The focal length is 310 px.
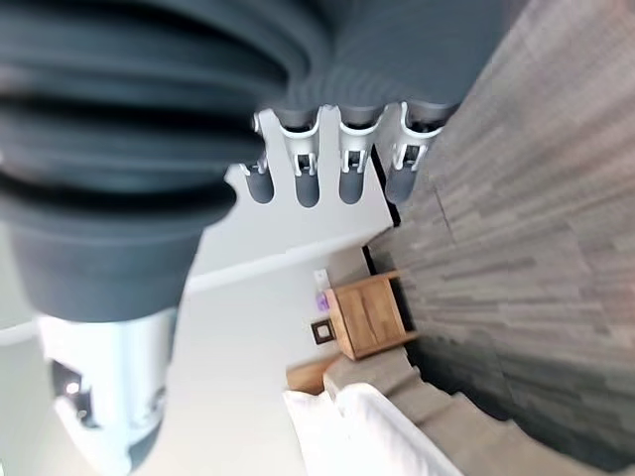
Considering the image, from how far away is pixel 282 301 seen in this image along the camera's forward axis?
1.818m

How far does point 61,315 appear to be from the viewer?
83 mm

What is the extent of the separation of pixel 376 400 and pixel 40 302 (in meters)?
1.109

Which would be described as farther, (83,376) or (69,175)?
(83,376)

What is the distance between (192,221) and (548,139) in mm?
922

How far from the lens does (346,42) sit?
2.72 inches

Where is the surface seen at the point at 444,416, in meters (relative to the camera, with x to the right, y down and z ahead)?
(0.387, 0.452, 0.866)

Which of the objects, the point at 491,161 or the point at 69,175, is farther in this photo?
the point at 491,161

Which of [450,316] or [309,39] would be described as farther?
[450,316]

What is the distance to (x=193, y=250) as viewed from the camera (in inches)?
3.54

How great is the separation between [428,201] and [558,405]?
767 millimetres

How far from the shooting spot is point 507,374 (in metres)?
1.063

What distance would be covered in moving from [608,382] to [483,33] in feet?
3.373

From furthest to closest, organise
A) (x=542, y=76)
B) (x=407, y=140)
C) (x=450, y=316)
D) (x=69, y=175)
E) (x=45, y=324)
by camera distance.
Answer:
(x=450, y=316), (x=542, y=76), (x=407, y=140), (x=45, y=324), (x=69, y=175)

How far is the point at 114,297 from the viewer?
80 millimetres

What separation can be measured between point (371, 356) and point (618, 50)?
53.65 inches

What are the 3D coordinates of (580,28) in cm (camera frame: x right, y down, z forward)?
(54.1, -43.9, 59.9)

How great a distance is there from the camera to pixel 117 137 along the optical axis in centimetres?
5.6

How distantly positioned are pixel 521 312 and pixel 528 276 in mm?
131

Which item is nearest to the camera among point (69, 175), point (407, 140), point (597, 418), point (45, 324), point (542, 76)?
point (69, 175)

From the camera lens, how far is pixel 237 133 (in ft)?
0.234

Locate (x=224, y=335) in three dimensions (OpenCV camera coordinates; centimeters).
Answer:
(-44.1, 46.2, 174.7)

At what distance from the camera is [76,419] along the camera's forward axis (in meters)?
0.112
